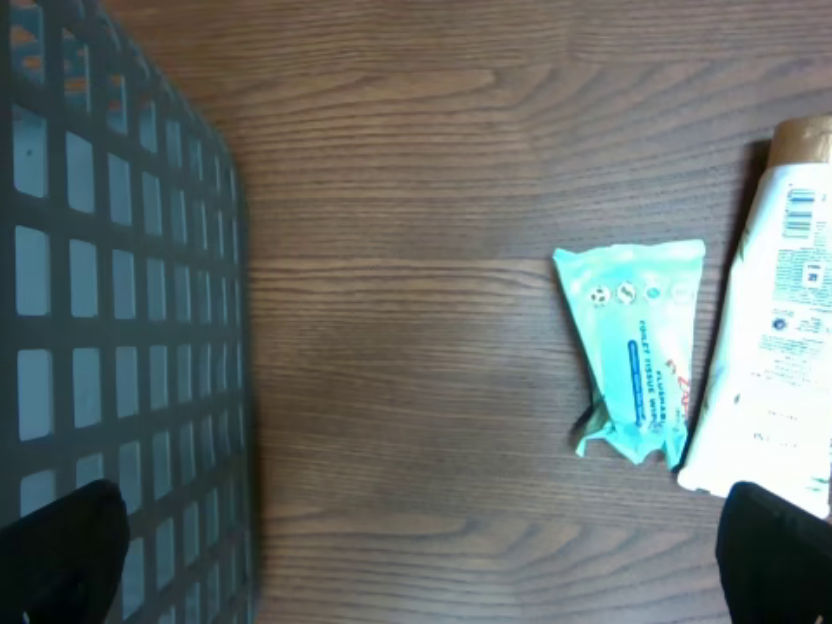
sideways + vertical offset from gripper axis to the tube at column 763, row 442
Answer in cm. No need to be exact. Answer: right 19 cm, then down 13 cm
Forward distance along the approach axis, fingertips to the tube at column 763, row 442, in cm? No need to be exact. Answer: 17 cm
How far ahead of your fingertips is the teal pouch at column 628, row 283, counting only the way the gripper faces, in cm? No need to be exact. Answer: 22 cm
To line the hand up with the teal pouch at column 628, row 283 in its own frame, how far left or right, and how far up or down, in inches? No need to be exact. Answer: right 5 in, then down 2 in
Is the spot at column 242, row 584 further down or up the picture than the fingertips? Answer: down
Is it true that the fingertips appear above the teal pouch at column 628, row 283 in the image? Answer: no
